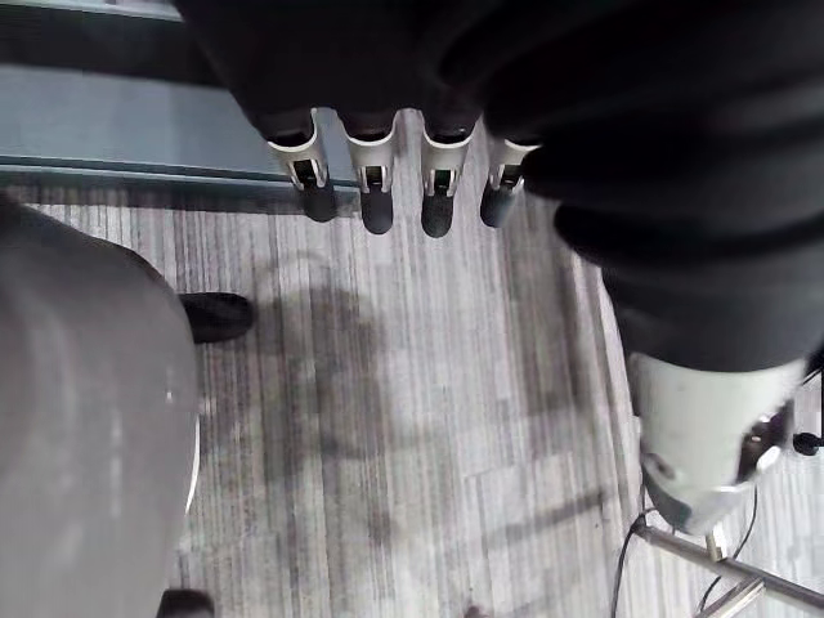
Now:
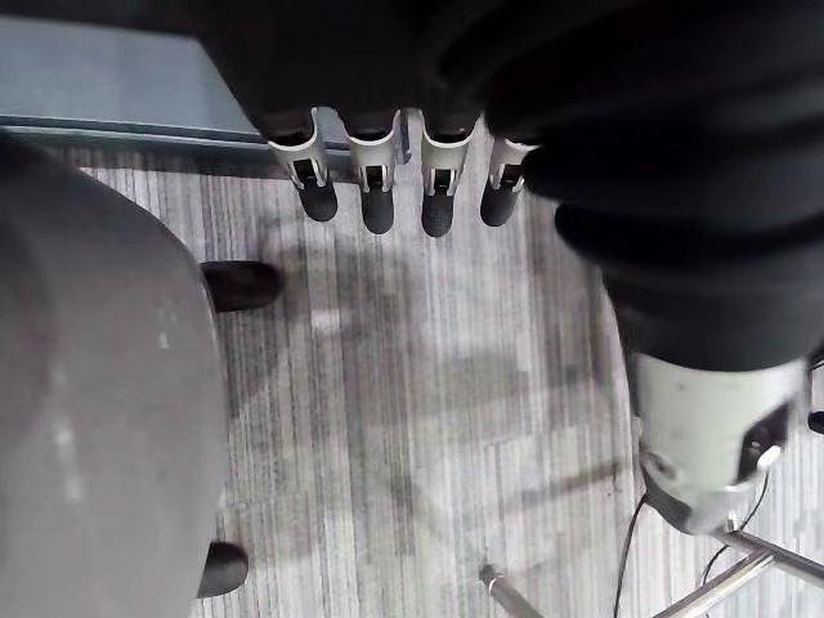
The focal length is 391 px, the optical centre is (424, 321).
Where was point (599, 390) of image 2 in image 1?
[580, 416]
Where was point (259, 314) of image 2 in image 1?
[231, 347]
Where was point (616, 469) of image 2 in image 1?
[602, 498]
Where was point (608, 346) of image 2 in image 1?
[587, 372]
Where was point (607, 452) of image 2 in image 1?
[592, 480]
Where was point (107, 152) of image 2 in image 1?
[81, 189]
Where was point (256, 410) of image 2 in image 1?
[226, 446]
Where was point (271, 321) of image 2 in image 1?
[242, 353]
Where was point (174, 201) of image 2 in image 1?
[147, 235]
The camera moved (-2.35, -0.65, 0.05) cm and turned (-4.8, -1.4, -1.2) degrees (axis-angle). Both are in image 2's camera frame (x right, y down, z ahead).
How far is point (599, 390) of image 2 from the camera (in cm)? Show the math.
In image 1: (580, 416)
Lens distortion: small
Without the rotation = (580, 416) rotated by (4.8, 1.4, 1.2) degrees = (587, 386)
Shift in x = 587 - 599 = -12 px
Pixels from centre = 587 - 424 = 163 px
Depth = (focal length × move right - pixels from centre × move ahead) / shift = (391 × (-2.35) - 163 × 0.05) / (-12) = (-918.85 - 8.15) / (-12) = -927 / (-12) = 77.2 cm
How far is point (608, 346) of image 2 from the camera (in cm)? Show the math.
In image 1: (587, 372)
Lens distortion: small
Without the rotation = (587, 372) rotated by (4.8, 1.4, 1.2) degrees = (596, 343)
Shift in x = 596 - 608 = -12 px
Pixels from centre = 596 - 424 = 172 px
Depth = (focal length × move right - pixels from centre × move ahead) / shift = (391 × (-2.35) - 172 × 0.05) / (-12) = (-918.85 - 8.6) / (-12) = -927.45 / (-12) = 77.3 cm
